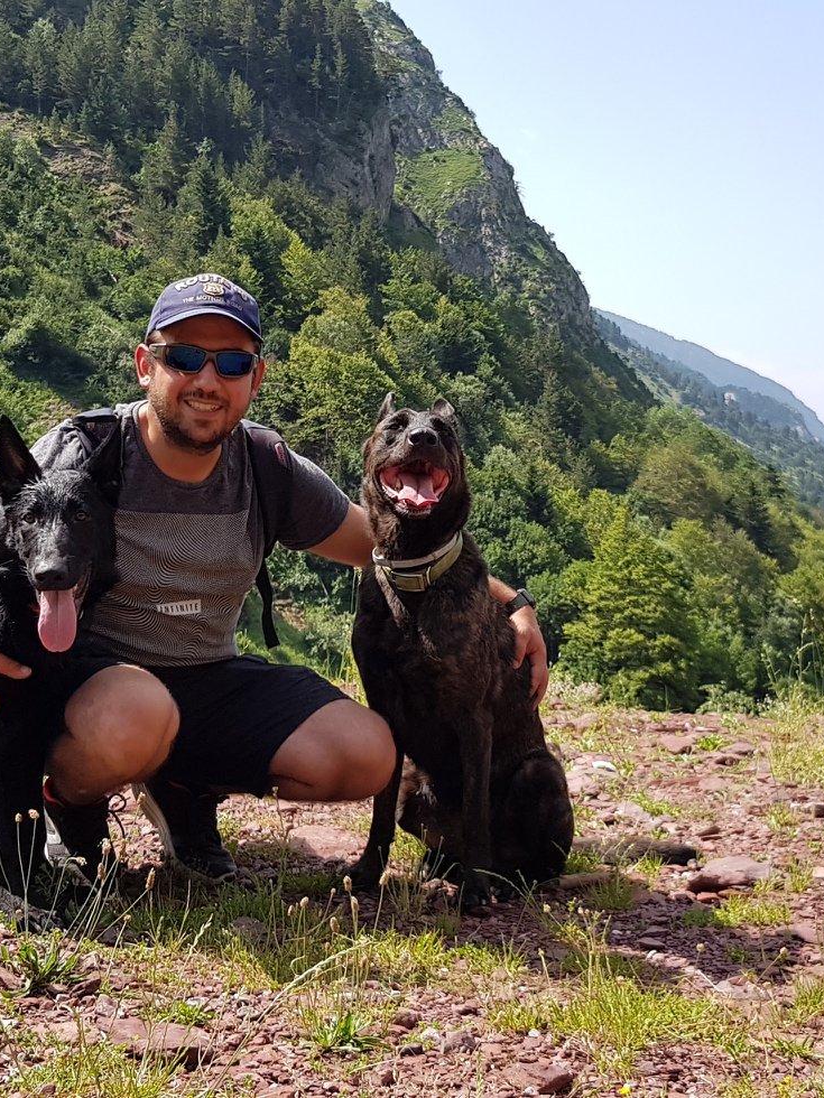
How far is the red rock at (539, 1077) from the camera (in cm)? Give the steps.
Endpoints: (502, 1074), (575, 1079)
Actual size ≈ 18.3 cm
Size in the image = √((575 − 502)² + (1079 − 1074)²) = 73 px
Focal length ≈ 1080 px
Depth = focal length × actual size ÷ size in the image = 1080 × 18.3 ÷ 73 = 270.7 cm
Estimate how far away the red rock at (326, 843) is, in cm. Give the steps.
Endpoints: (289, 830), (360, 853)
Actual size ≈ 32.9 cm
Size in the image = √((360 − 289)² + (853 − 830)²) = 75 px
Depth = focal length × actual size ÷ size in the image = 1080 × 32.9 ÷ 75 = 473.8 cm
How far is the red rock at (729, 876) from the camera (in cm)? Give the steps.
Endpoints: (688, 879), (771, 867)
Actual size ≈ 35.7 cm
Size in the image = √((771 − 688)² + (879 − 867)²) = 84 px
Depth = focal length × actual size ÷ size in the image = 1080 × 35.7 ÷ 84 = 459.0 cm
